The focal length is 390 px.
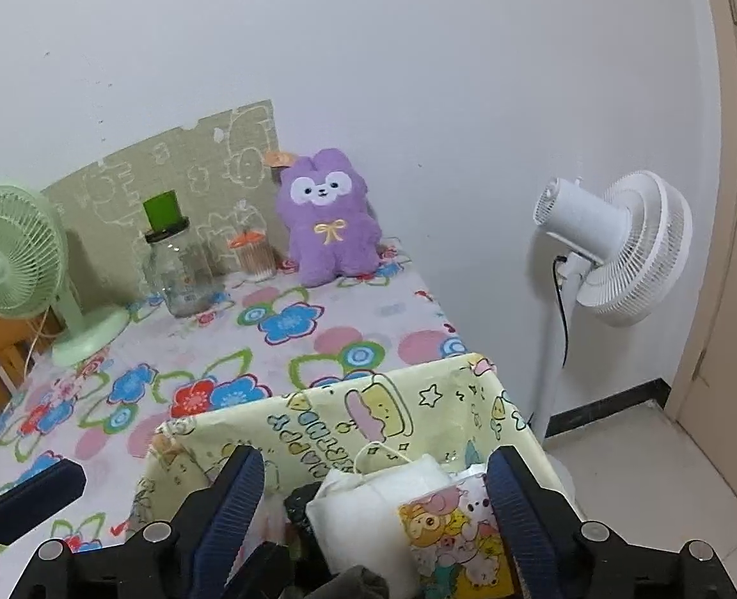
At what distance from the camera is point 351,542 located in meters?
0.151

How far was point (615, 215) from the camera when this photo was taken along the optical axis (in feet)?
1.772

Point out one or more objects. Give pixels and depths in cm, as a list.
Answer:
- purple plush [328,216]: 54.3 cm
- tabletop [314,347]: 41.9 cm
- box [378,417]: 21.1 cm

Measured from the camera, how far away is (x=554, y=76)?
59.5cm

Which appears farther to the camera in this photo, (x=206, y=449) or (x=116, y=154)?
(x=116, y=154)

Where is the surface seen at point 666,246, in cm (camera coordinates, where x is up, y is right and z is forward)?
(9.3, 42.9, 45.0)

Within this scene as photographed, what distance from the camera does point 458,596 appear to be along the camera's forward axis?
12.8cm

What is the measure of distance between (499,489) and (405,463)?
139 mm

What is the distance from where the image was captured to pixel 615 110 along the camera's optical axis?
2.065ft

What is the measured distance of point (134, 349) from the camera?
1.631ft

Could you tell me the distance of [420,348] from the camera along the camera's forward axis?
387 millimetres

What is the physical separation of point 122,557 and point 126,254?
0.709 m

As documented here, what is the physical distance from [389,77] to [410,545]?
639 millimetres

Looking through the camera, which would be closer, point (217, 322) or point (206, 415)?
point (206, 415)

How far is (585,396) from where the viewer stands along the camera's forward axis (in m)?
1.001

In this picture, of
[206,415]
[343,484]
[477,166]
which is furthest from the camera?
[477,166]

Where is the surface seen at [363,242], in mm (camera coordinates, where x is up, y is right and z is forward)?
(80, -8, 552)

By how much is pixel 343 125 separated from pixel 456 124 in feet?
0.632
